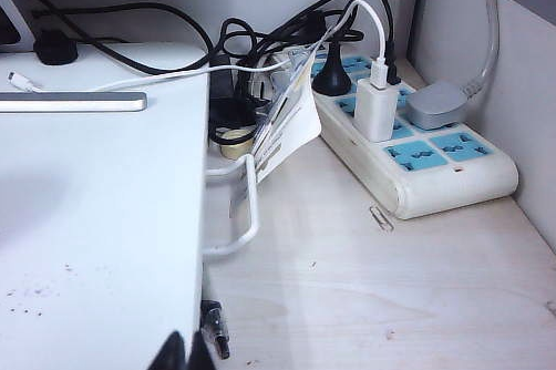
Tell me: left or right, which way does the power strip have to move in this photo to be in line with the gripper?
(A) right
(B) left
(B) left

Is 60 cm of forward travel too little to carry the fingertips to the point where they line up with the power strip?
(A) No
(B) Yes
(A) No

